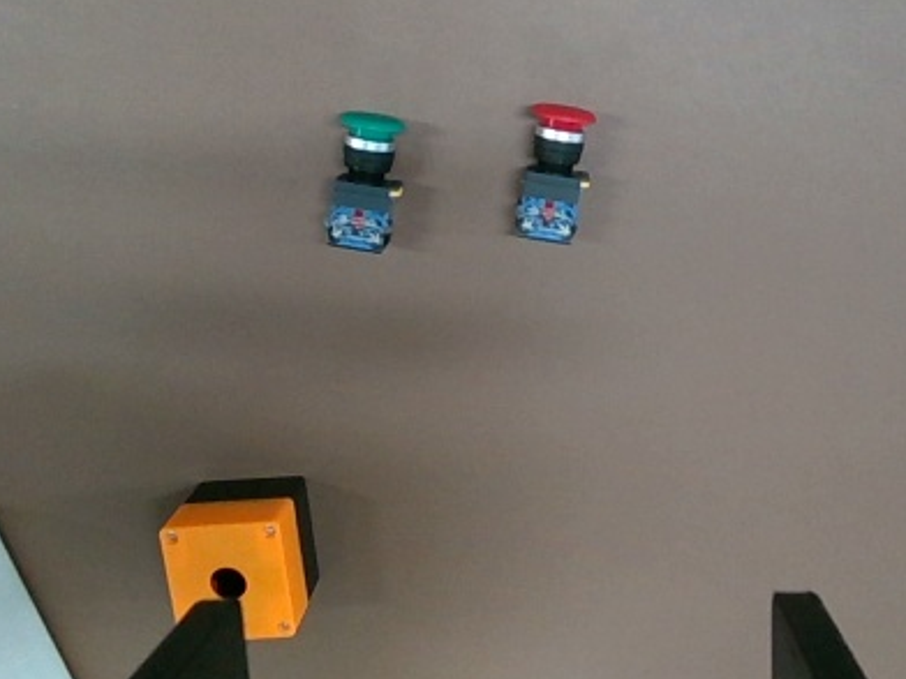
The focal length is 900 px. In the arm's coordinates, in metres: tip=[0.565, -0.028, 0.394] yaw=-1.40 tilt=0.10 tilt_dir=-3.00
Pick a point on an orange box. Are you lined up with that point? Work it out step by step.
Orange box: pixel (232, 546)
Where the gripper would land: (546, 243)
Error right in the picture ~ -0.188 m
Error up in the picture ~ -0.170 m
Picture right, in the arm's axes = (cos(yaw), sin(yaw)) = (cos(-1.40), sin(-1.40)) = (0.170, -0.985)
Picture up, in the arm's axes = (-sin(yaw), cos(yaw)) = (0.985, 0.170)
Move = error right * picture right + error up * picture up = -0.188 * (0.170, -0.985) + (-0.170) * (0.985, 0.170) = (-0.199, 0.156) m
New position = tip + move = (0.565, -0.028) + (-0.199, 0.156) = (0.366, 0.128) m
Distance to move = sqrt((-0.199)**2 + 0.156**2) = 0.253 m
Lined up (within 0.02 m)? 0.253 >= 0.02, so no
